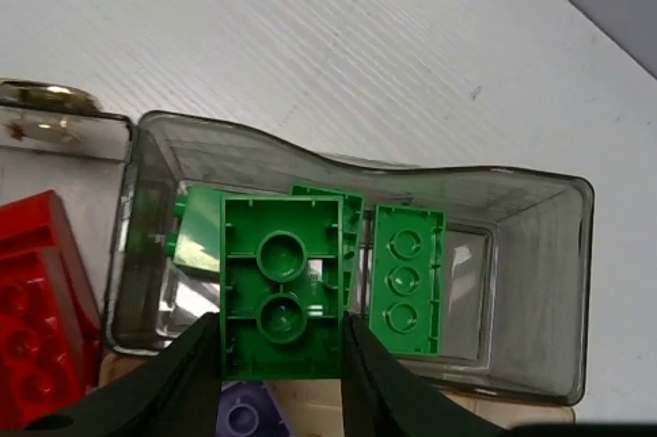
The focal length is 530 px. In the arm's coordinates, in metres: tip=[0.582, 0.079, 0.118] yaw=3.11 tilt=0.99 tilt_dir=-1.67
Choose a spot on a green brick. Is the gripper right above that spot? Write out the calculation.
Green brick: pixel (283, 310)
Where the gripper would land: (283, 326)
Gap right in the picture ≈ -0.001 m
Gap up in the picture ≈ 0.004 m
Picture right, in the arm's axes = (cos(yaw), sin(yaw)) = (cos(3.11), sin(3.11)) = (-1.000, 0.032)
Picture up, in the arm's axes = (-sin(yaw), cos(yaw)) = (-0.032, -1.000)
Move = gap right × picture right + gap up × picture up = -0.001 × (-1.000, 0.032) + 0.004 × (-0.032, -1.000) = (0.001, -0.004) m
Goal = tip + move = (0.582, 0.079) + (0.001, -0.004) = (0.583, 0.075) m
Length of the move = √(0.001² + (-0.004)²) = 0.004 m
Lined up (within 0.02 m)? 0.004 < 0.02, so yes
